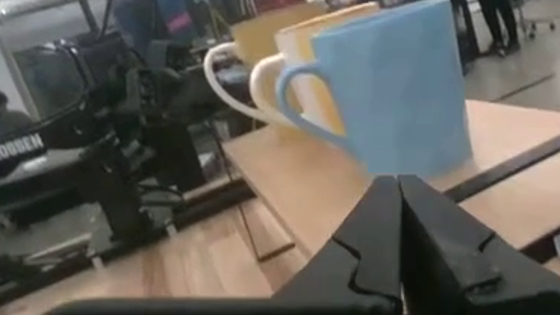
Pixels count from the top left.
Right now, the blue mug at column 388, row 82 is 0.12 m from the gripper tips.
